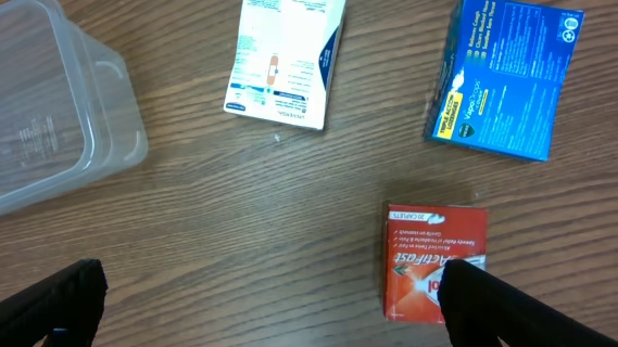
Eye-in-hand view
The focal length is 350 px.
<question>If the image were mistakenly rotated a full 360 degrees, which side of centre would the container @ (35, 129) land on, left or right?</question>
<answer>left</answer>
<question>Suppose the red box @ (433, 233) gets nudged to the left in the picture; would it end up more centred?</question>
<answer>yes</answer>
